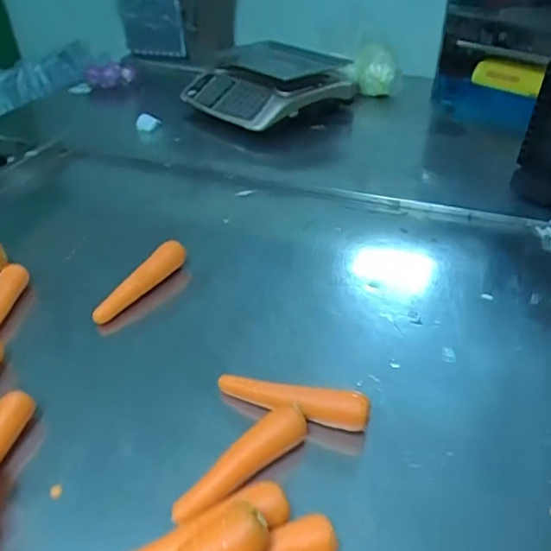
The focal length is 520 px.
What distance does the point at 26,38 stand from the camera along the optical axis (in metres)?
2.257

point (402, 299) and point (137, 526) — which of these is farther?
point (402, 299)

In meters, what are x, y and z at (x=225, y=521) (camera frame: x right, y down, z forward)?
(-0.042, 0.209, 0.444)

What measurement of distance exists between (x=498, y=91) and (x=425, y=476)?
1.174 m

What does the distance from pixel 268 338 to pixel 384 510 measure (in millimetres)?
280

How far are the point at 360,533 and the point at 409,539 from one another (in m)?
0.048

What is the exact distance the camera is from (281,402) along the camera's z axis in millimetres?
620

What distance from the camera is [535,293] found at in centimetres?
81.1

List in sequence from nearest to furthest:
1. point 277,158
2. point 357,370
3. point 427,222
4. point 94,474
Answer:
point 94,474
point 357,370
point 427,222
point 277,158

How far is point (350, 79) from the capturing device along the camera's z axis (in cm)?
150.9

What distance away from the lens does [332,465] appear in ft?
1.903

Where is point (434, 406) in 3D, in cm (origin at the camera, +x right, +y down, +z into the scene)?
(19.1, 15.7, 62.5)

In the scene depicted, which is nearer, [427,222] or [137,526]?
[137,526]

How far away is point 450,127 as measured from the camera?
1486mm

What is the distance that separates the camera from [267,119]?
1.369m

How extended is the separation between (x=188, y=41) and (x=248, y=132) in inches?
31.82

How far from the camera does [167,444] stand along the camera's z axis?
609 mm

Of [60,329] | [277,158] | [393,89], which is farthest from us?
[393,89]

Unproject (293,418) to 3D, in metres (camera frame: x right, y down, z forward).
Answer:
(0.019, 0.157, 0.574)

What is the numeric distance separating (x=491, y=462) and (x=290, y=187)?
710 millimetres

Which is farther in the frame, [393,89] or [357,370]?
[393,89]

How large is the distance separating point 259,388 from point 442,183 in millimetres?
802

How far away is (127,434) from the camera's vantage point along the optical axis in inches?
24.13
